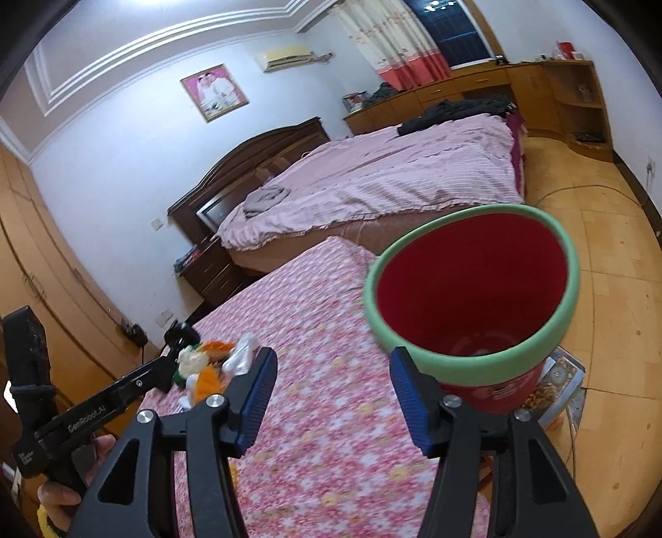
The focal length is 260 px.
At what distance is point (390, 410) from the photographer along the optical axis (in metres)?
0.189

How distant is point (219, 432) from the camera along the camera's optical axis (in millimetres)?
66

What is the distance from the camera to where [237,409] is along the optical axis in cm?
7.3

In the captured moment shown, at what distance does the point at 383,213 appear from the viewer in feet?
2.434

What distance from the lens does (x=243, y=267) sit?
192.4cm

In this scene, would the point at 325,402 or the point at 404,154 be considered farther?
the point at 404,154

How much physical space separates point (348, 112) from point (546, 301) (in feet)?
12.315

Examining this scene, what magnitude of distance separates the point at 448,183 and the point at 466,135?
16.33 inches

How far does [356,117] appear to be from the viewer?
287.0 cm

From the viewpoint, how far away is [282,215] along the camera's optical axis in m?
1.264

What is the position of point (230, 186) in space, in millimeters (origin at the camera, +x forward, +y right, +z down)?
(2120, -950, -945)

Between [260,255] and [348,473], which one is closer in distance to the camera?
[348,473]

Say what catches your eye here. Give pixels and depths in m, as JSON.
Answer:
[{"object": "pink floral cloth", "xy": [315, 298], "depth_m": 0.376}]

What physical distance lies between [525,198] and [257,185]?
2.235 m

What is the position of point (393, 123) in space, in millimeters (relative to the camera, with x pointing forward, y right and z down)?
(2629, 770, -2040)

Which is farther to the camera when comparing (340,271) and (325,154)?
(325,154)

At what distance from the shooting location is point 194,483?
1.63 inches

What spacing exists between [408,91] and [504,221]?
2.958m
